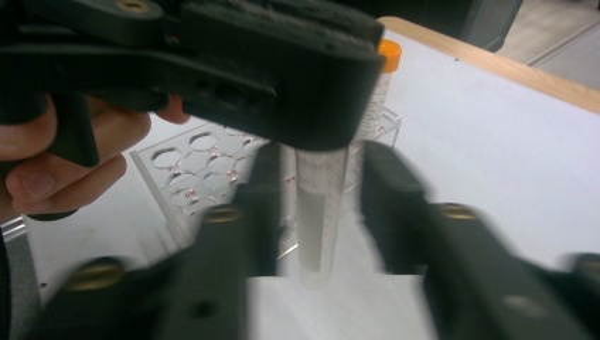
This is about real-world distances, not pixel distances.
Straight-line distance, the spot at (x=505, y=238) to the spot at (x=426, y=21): 52.7 inches.
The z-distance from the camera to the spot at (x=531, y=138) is 11.8 inches.
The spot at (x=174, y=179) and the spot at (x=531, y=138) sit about 12.9 inches from each other.
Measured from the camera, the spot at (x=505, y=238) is 8.8 inches away.
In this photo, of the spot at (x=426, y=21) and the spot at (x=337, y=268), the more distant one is the spot at (x=426, y=21).
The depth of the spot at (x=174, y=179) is 6.9 inches.
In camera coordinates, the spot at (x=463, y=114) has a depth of 13.0 inches.
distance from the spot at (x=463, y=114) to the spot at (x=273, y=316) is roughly 11.1 inches
